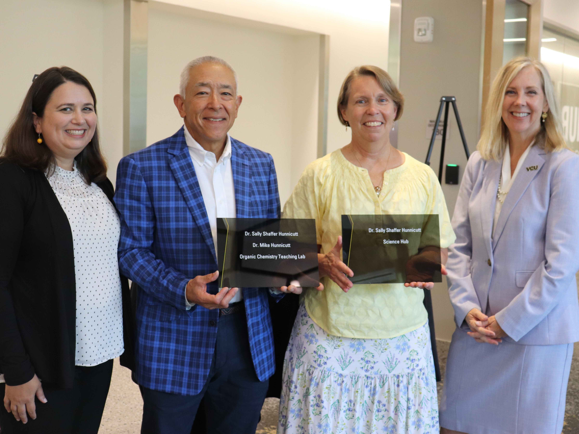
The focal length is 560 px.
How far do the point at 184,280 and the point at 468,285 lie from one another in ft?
3.71

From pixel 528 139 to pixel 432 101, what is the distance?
2135 mm

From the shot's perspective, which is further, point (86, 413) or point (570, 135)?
point (570, 135)

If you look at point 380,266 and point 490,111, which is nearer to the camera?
point 380,266

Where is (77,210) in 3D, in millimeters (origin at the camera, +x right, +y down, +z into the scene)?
(-691, -22, 1811)

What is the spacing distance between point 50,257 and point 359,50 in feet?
23.4

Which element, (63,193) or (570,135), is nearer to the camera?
(63,193)

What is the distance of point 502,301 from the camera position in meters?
2.12

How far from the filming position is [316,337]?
1967 millimetres

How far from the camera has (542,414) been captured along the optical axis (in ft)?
6.89

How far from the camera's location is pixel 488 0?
3934 millimetres

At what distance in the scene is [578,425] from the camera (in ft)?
10.2

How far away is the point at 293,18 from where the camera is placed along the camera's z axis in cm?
751

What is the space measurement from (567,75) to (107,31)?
4.54 m

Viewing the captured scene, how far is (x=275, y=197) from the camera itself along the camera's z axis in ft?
6.82

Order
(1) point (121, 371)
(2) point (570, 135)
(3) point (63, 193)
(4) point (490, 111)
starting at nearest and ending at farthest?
(3) point (63, 193), (4) point (490, 111), (1) point (121, 371), (2) point (570, 135)

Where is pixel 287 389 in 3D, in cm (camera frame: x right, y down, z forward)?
(-1, 63, 204)

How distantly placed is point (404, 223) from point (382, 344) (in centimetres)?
43

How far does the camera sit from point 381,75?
6.48 ft

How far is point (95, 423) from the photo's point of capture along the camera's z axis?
1943 millimetres

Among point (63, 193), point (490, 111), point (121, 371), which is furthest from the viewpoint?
point (121, 371)

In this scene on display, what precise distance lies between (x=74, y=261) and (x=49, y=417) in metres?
0.49

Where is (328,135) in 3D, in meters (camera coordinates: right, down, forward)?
(0.57, -1.21, 8.20)
